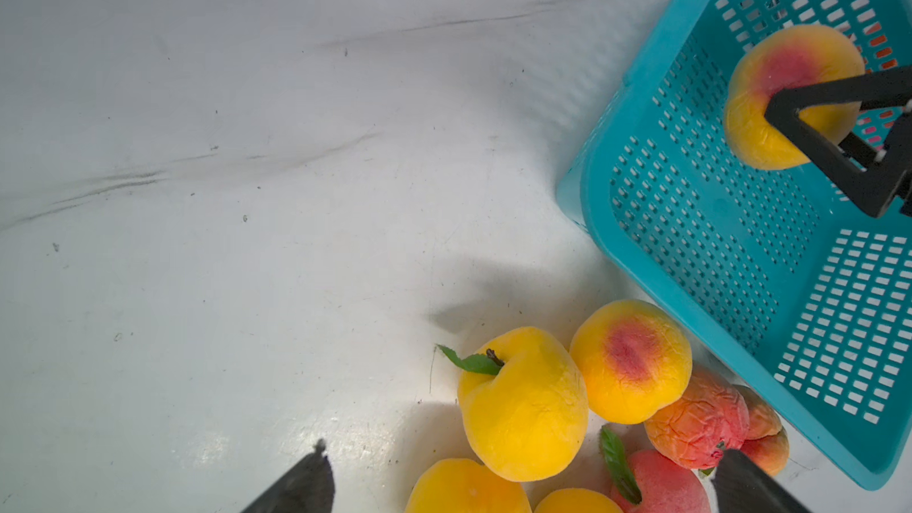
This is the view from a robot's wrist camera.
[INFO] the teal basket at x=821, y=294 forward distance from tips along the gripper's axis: 24.8cm
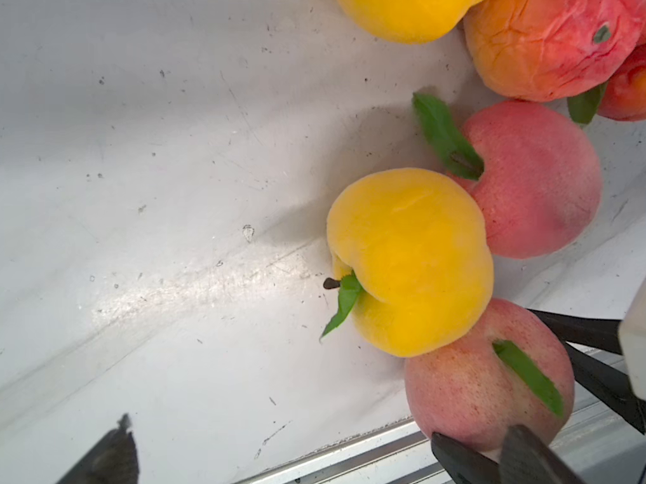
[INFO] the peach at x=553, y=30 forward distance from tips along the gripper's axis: 11.9cm
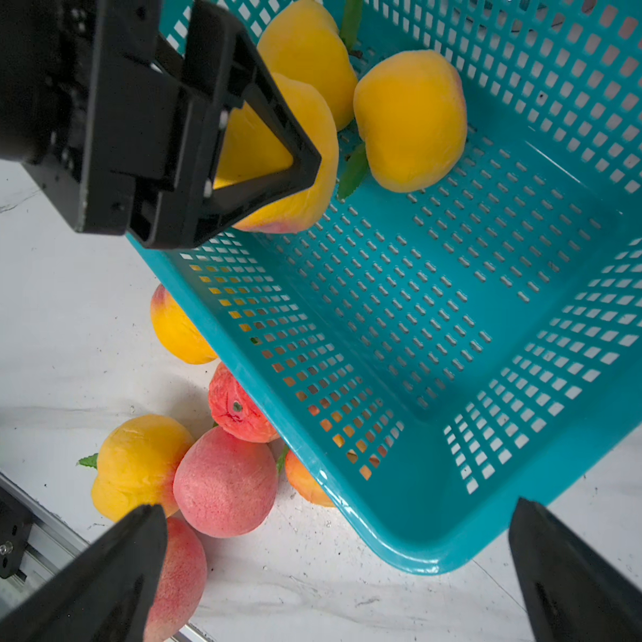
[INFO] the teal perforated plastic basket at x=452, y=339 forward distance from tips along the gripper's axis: 17.0cm
